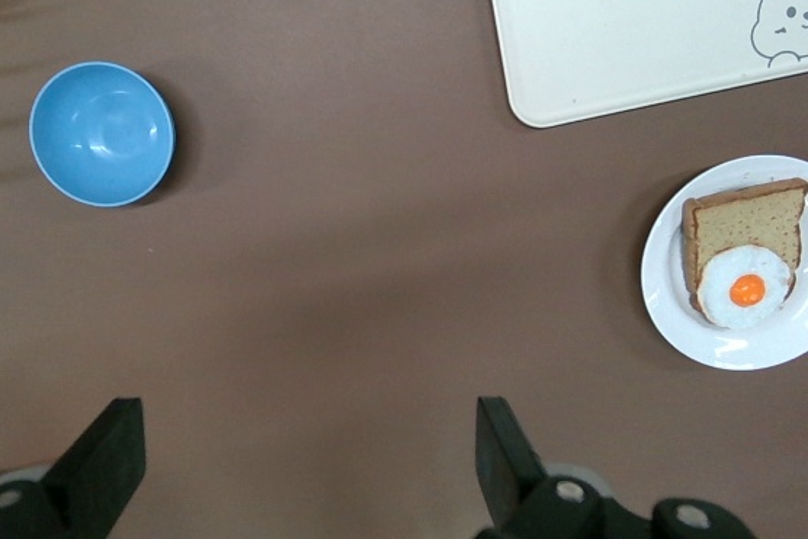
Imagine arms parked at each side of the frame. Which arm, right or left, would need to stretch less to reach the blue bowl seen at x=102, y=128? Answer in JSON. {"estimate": "left"}
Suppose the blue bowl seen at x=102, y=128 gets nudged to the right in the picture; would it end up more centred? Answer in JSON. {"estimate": "yes"}
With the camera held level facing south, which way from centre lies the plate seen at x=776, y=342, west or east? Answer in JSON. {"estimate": "west"}
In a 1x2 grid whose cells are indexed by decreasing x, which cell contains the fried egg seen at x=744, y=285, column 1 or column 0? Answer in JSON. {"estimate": "column 0"}
